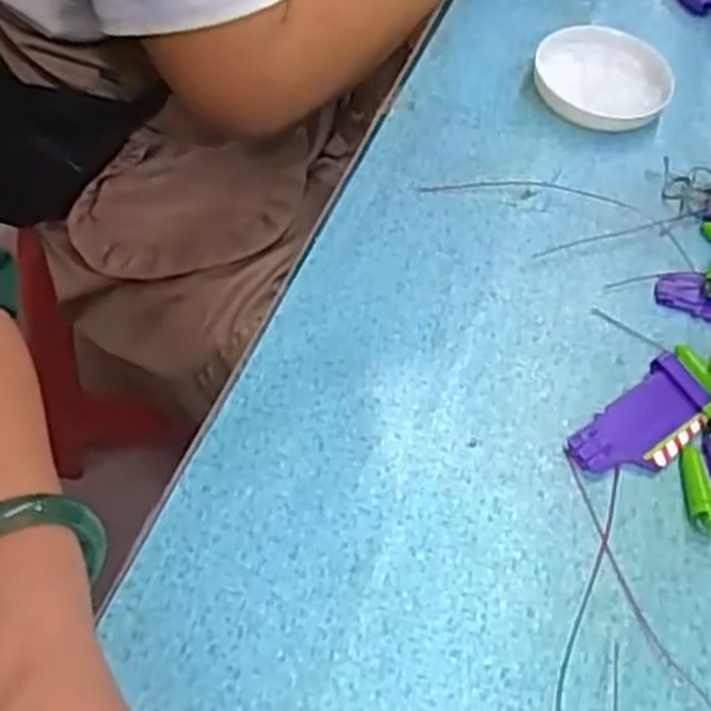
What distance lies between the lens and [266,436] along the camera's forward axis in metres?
0.433

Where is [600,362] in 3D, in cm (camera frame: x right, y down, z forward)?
(13.0, 0.4, 47.2)

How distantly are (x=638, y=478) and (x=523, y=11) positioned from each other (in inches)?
14.58

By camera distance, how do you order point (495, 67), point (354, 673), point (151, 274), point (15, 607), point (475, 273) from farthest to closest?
point (151, 274) → point (495, 67) → point (475, 273) → point (354, 673) → point (15, 607)

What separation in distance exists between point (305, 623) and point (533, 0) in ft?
1.553

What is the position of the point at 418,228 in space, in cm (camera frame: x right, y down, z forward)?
(3.7, -7.4, 51.4)

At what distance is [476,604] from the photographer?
40.1 centimetres

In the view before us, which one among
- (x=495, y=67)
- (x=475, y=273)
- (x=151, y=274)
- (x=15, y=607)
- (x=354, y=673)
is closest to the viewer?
(x=15, y=607)

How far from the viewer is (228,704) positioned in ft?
1.236

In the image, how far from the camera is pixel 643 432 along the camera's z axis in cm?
44.1

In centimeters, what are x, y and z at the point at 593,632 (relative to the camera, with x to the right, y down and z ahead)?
(10.3, 11.8, 39.7)

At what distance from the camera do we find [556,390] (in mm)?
460

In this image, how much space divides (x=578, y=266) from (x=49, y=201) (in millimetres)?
468

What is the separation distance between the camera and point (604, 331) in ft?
1.580

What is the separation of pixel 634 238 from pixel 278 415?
0.777 feet

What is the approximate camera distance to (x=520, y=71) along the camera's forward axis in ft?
1.930

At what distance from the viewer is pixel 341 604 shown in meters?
0.398

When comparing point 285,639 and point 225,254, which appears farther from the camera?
point 225,254

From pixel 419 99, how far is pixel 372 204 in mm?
102

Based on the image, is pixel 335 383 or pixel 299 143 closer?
pixel 335 383

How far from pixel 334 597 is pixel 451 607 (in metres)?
0.050

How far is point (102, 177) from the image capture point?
28.84 inches
